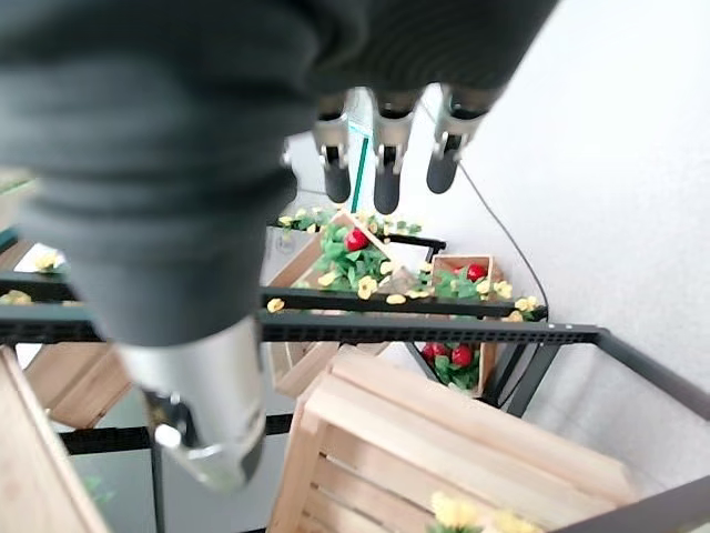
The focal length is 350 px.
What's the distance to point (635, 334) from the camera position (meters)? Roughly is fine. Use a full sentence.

From where the picture was taken, point (635, 334) is about 0.74 m away.

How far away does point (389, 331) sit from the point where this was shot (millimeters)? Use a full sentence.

The camera sees point (389, 331) at a depth of 618 mm.

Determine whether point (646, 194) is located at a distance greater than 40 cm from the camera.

Yes.

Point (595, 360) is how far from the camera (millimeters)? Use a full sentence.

The depth of point (595, 360) is 806 mm.

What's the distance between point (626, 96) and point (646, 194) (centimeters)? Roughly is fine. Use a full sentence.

Point (626, 96) and point (646, 194) are 25 cm apart.

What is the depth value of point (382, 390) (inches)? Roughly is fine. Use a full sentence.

Point (382, 390) is at a depth of 20 in.

